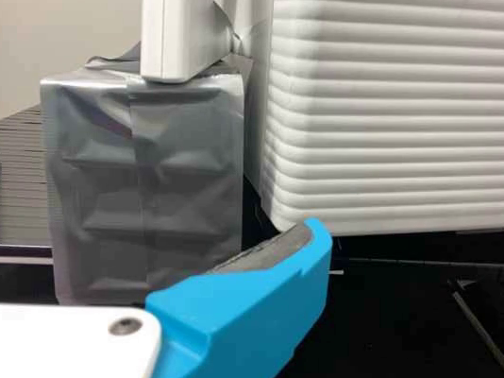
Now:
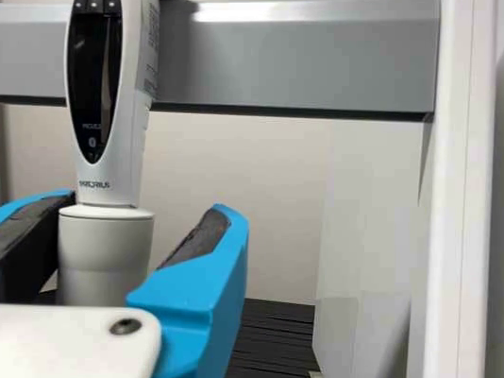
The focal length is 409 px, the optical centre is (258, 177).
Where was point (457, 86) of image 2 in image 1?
out of view
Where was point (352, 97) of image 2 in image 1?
out of view
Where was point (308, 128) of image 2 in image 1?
out of view
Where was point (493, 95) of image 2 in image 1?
out of view
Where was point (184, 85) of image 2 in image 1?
out of view
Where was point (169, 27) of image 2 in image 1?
out of view
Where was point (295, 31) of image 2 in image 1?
out of view
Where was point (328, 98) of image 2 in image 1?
out of view
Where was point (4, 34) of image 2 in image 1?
out of view
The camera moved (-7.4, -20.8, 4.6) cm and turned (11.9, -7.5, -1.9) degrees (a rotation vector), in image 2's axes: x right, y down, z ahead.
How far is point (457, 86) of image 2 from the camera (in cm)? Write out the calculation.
In image 1: out of view, so can't triangulate
Estimated depth ≈ 15.9 cm
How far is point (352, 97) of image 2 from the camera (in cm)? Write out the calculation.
In image 1: out of view, so can't triangulate
Estimated depth ≈ 17.4 cm
